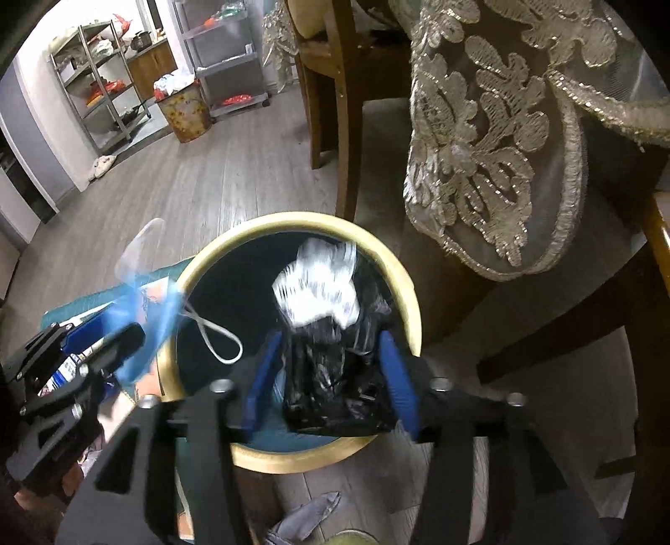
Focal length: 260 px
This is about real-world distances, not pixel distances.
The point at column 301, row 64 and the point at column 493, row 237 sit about 68.4 cm from each other.
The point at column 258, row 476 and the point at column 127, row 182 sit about 141.7 cm from each other.
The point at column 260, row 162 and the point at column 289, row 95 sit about 70.6 cm from each other.
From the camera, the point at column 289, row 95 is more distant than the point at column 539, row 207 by 107.5 cm.
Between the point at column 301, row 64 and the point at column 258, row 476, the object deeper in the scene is the point at column 301, row 64.
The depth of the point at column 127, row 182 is 96.9 cm.
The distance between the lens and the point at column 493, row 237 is 13.3 cm.
